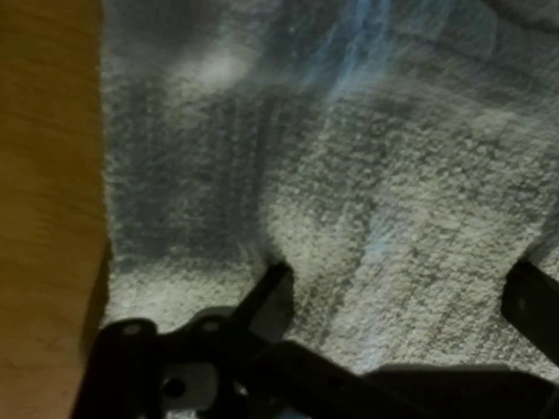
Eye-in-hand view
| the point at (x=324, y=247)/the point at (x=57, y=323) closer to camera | The point at (x=324, y=247). |
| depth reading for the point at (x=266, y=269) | 148 mm. |
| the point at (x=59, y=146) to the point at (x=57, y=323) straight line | 73 mm. |
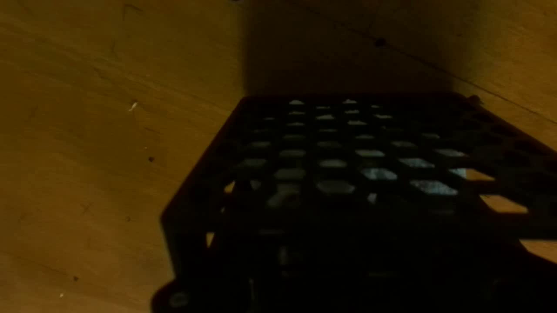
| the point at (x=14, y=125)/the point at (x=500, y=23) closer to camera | The point at (x=500, y=23). |
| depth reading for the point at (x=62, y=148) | 251 mm. |
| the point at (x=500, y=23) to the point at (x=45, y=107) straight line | 305 mm. |
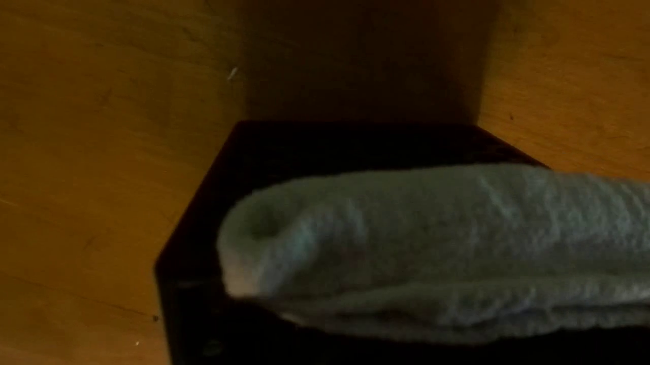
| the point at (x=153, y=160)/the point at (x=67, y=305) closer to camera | The point at (x=153, y=160). |
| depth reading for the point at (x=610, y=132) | 208 mm. |
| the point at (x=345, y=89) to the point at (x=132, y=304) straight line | 235 mm. |
